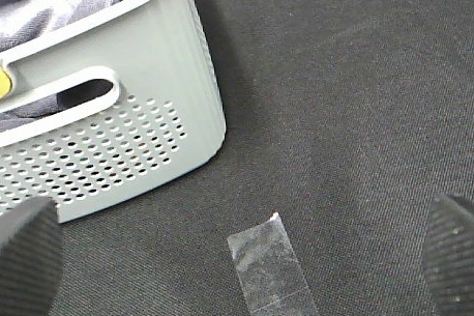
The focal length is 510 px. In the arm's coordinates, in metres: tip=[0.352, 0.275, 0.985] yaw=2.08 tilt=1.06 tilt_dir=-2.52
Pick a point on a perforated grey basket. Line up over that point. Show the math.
Perforated grey basket: pixel (121, 120)
Where the gripper would land: below the image
Offset right in the image ~ -0.110 m
Offset up in the image ~ 0.159 m
Image right, in the arm's axes = (cos(yaw), sin(yaw)) = (cos(2.08), sin(2.08)) = (-0.487, 0.873)
Image up, in the arm's axes = (-sin(yaw), cos(yaw)) = (-0.873, -0.487)
Move = offset right * image right + offset up * image up = -0.110 * (-0.487, 0.873) + 0.159 * (-0.873, -0.487) = (-0.085, -0.173) m
Target = tip + move = (0.352, 0.275) + (-0.085, -0.173) = (0.267, 0.102) m
Length of the move = sqrt((-0.085)**2 + (-0.173)**2) = 0.193 m
Already lined up (within 0.02 m)? 0.193 >= 0.02, so no
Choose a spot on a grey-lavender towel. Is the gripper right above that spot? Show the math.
Grey-lavender towel: pixel (23, 6)
Where the gripper would land: below the image
Offset right in the image ~ -0.207 m
Offset up in the image ~ 0.276 m
Image right, in the arm's axes = (cos(yaw), sin(yaw)) = (cos(2.08), sin(2.08)) = (-0.487, 0.873)
Image up, in the arm's axes = (-sin(yaw), cos(yaw)) = (-0.873, -0.487)
Move = offset right * image right + offset up * image up = -0.207 * (-0.487, 0.873) + 0.276 * (-0.873, -0.487) = (-0.140, -0.315) m
Target = tip + move = (0.352, 0.275) + (-0.140, -0.315) = (0.212, -0.040) m
Length of the move = sqrt((-0.140)**2 + (-0.315)**2) = 0.345 m
Lined up (within 0.02 m)? 0.345 >= 0.02, so no
